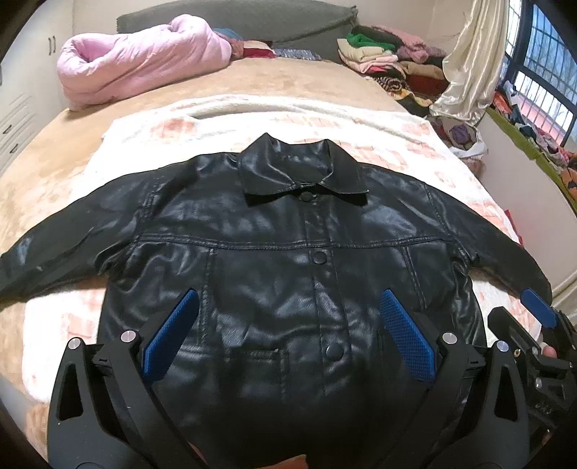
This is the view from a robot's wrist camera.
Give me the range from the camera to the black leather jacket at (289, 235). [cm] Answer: It's roughly 26.3 cm from the lens.
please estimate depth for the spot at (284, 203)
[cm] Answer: I'd estimate 29.2 cm.
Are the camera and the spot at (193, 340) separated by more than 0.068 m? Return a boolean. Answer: True
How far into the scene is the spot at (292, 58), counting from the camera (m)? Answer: I'd estimate 1.286 m.
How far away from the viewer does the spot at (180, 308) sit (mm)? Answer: The spot at (180, 308) sits about 86 mm away.
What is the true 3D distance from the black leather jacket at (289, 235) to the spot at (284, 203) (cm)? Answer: It comes to 5.0 cm.
